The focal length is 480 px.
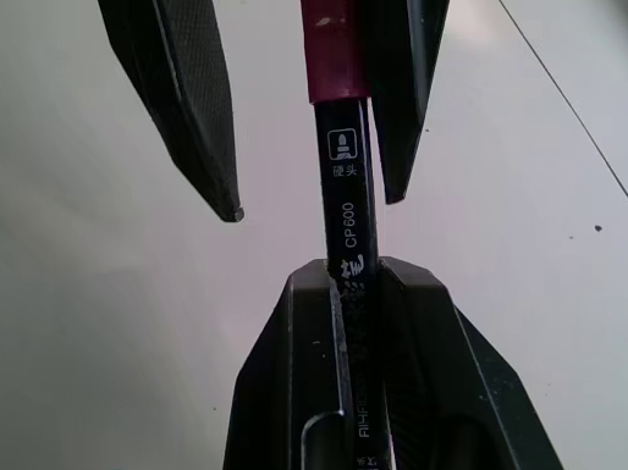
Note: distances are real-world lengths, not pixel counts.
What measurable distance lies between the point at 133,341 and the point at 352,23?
0.345 ft

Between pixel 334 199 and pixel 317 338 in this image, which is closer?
pixel 317 338

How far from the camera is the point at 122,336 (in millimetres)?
138

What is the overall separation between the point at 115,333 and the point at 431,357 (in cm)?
10.5

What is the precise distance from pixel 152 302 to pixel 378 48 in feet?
0.333

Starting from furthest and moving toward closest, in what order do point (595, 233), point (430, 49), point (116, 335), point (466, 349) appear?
point (595, 233)
point (116, 335)
point (430, 49)
point (466, 349)

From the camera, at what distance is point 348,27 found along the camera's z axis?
0.080m

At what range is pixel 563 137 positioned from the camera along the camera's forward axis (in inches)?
8.48

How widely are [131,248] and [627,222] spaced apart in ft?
0.615

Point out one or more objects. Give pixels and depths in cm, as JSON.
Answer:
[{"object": "marker", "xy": [346, 266], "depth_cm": 8.9}]

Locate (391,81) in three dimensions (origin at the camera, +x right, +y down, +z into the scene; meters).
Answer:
(0.013, -0.026, 0.085)

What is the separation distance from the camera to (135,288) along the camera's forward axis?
14.6 centimetres

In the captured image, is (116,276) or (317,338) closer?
(317,338)

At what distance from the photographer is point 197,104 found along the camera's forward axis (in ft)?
0.287

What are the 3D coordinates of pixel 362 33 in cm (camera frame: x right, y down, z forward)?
(0.8, -3.3, 8.2)

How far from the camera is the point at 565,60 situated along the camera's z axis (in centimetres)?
24.5

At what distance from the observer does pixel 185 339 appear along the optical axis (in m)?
0.140

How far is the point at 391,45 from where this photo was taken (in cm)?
8.2
